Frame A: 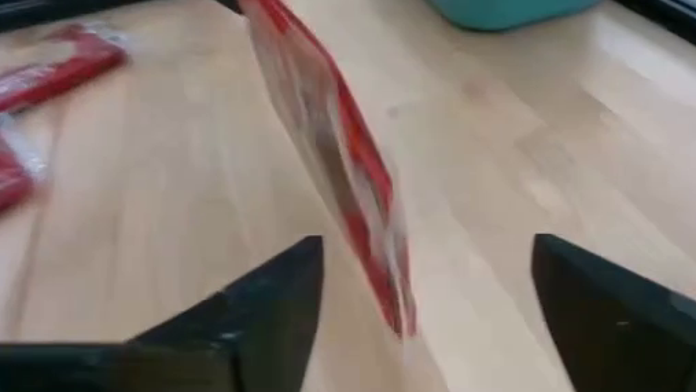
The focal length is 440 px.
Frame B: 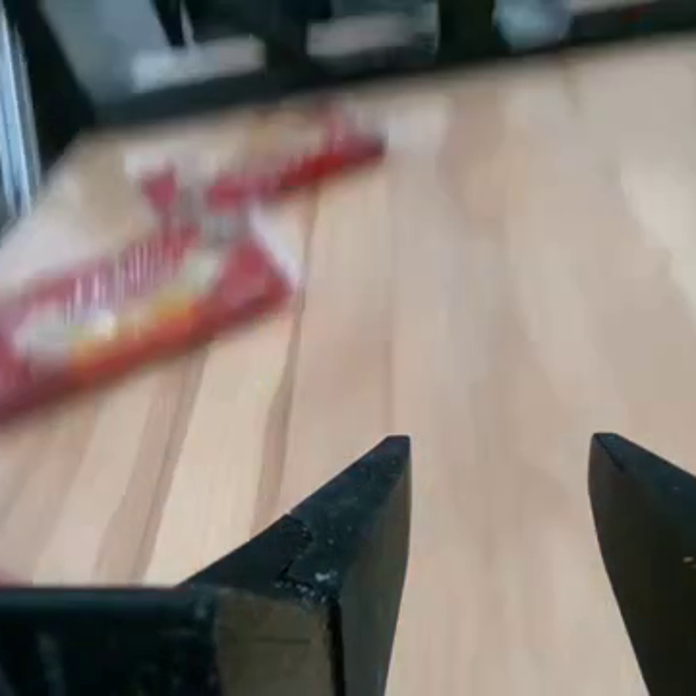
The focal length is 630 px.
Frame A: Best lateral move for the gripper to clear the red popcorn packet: right.
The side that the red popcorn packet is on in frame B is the left.
